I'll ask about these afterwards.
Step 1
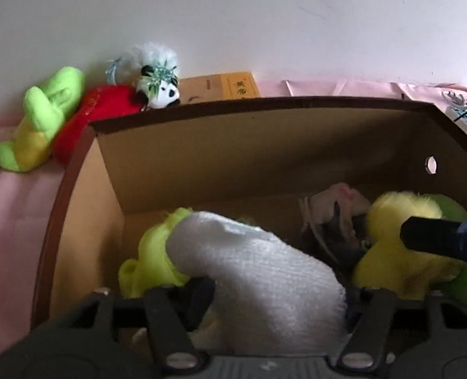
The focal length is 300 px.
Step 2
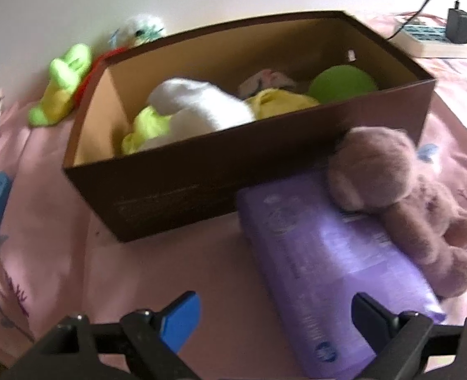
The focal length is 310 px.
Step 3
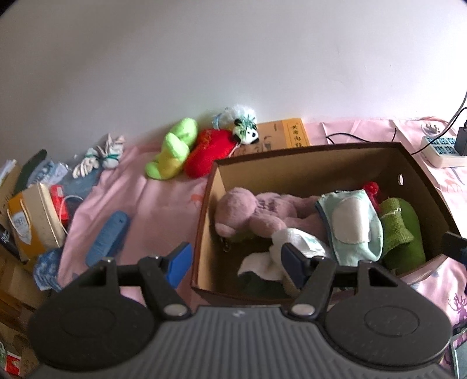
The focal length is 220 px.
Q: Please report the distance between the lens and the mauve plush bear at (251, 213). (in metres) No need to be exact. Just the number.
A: 0.27
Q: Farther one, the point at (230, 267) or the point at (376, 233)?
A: point at (230, 267)
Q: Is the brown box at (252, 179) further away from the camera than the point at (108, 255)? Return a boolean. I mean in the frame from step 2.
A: False
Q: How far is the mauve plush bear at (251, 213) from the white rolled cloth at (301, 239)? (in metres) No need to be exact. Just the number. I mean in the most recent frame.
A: 0.08
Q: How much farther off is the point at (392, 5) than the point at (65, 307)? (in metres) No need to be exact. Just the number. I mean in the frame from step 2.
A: 0.29
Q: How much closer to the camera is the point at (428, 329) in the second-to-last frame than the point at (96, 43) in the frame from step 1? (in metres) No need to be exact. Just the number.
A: 0.34
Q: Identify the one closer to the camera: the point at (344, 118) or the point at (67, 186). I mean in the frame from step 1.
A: point at (67, 186)
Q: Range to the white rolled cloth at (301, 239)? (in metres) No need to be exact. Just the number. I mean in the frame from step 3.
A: 0.21
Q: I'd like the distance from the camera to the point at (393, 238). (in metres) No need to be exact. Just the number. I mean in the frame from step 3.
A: 0.20
